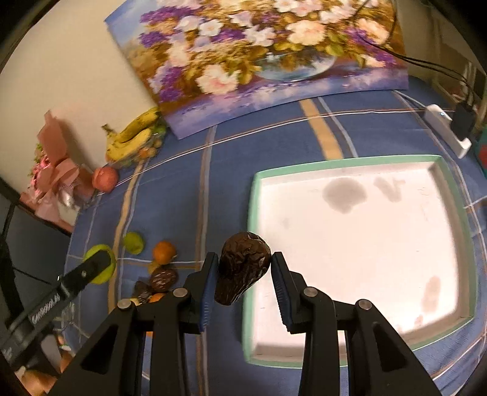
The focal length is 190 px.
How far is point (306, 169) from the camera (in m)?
0.23
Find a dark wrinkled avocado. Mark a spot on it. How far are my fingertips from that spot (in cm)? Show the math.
Where the fingertips would meet: at (244, 260), depth ≈ 12.9 cm
Dark wrinkled avocado: at (242, 268), depth ≈ 11.4 cm
Ahead = object depth - fingertip depth = 11.4 - 12.9 = -1.5 cm
Right of the fingertips ≈ -0.1 cm
Down from the fingertips ≈ 0.1 cm
Distance = √(ahead² + right² + down²) = √((-1.5)² + (-0.1)² + 0.1²) = 1.5 cm
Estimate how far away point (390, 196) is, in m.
0.19
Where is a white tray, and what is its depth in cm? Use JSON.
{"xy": [359, 244], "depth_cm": 18.1}
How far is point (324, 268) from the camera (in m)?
0.19
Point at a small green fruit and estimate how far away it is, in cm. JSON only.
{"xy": [133, 243], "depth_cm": 28.1}
